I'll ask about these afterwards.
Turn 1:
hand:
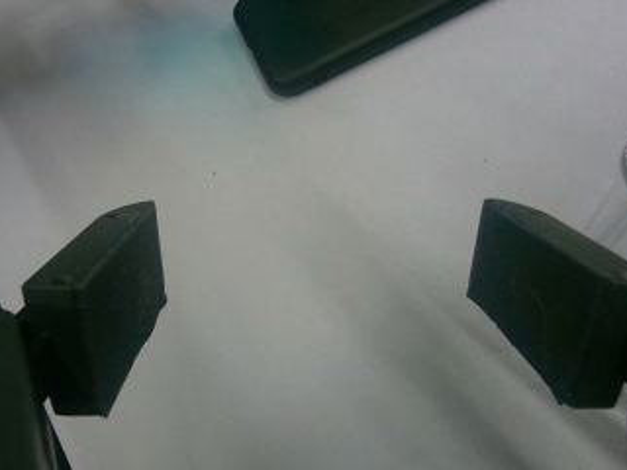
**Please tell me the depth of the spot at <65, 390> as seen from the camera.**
6.9 centimetres

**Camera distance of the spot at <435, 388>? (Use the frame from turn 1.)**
13.4 centimetres

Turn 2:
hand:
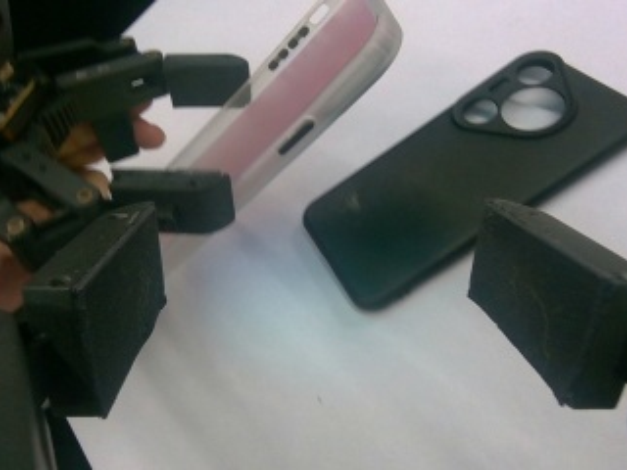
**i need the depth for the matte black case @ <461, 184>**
22.0 centimetres

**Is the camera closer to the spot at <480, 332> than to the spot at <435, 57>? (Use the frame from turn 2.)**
yes

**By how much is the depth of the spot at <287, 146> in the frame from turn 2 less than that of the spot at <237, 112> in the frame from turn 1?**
6.4 centimetres

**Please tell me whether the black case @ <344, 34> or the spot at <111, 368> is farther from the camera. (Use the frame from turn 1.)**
the black case @ <344, 34>

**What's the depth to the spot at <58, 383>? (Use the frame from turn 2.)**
6.9 centimetres

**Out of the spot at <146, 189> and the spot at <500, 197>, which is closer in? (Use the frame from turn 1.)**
the spot at <500, 197>

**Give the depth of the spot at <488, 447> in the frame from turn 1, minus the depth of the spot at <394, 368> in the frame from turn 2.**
-7.5 centimetres

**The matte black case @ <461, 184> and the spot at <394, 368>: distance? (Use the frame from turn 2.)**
9.7 centimetres

